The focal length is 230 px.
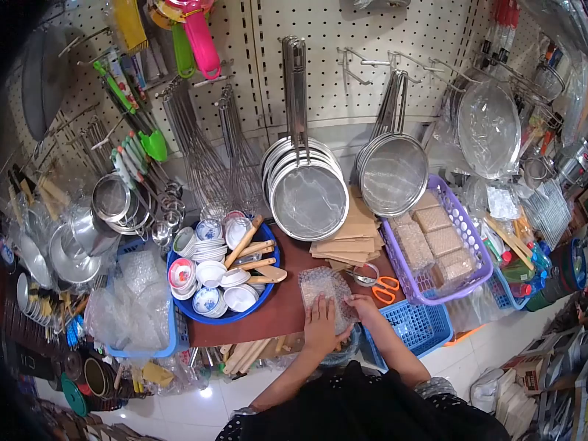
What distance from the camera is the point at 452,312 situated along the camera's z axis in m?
0.946

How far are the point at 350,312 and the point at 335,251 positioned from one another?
0.175 m

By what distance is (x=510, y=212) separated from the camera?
604 mm

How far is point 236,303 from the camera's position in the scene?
56.8 centimetres

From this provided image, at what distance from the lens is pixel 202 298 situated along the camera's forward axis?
0.570 meters

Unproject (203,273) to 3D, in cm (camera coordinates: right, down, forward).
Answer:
(-23.3, 13.4, 53.5)

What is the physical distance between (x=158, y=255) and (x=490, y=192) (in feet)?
4.197

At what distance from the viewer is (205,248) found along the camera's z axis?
0.574m

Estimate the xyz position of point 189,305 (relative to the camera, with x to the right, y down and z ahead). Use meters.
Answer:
(-0.294, 0.230, 0.544)

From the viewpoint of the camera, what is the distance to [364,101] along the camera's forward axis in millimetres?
478

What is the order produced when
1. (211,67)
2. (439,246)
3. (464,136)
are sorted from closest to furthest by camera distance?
(211,67) < (464,136) < (439,246)

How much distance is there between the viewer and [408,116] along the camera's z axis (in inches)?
21.20

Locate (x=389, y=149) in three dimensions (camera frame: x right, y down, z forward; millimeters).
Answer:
(243, -186, 527)

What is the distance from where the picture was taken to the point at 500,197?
0.659m

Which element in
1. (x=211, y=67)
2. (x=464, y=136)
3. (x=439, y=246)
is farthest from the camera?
(x=439, y=246)

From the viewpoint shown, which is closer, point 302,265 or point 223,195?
point 223,195

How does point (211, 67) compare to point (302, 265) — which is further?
point (302, 265)

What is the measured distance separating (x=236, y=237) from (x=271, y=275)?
149mm

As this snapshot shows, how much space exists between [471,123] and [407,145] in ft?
0.736

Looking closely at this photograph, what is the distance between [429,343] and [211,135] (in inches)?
48.13

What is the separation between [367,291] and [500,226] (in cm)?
64.8

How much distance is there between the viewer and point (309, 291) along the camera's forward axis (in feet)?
1.923

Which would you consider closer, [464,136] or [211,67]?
[211,67]
